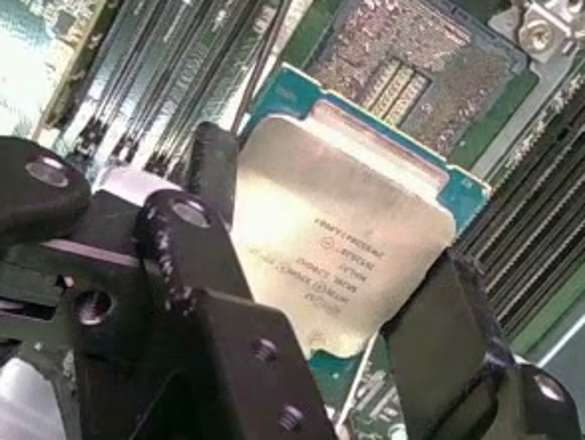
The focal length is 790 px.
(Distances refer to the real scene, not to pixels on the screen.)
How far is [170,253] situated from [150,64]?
0.135 m

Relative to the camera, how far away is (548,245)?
9.81 inches

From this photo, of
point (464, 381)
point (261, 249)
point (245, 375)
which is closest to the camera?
point (245, 375)

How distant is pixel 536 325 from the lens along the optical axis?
10.30 inches

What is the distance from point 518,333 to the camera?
0.263 meters

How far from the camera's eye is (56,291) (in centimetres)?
10.0

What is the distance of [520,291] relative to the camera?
0.256 metres

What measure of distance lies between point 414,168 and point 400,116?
0.282ft

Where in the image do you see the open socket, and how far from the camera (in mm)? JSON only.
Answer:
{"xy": [420, 36], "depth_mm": 219}

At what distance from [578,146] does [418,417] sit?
0.132m

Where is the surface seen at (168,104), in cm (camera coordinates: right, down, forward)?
(-3.6, -3.3, 23.0)

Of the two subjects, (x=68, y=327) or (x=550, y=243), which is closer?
(x=68, y=327)

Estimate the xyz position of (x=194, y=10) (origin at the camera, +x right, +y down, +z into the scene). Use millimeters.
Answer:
(-27, -57, 218)

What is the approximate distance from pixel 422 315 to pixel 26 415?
205mm

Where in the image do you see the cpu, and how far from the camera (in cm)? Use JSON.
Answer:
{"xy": [345, 227], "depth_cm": 14.5}

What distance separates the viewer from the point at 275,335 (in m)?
0.089

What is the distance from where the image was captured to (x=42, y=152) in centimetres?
10.7

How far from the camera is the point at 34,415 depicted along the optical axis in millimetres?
297

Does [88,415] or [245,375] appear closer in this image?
[245,375]
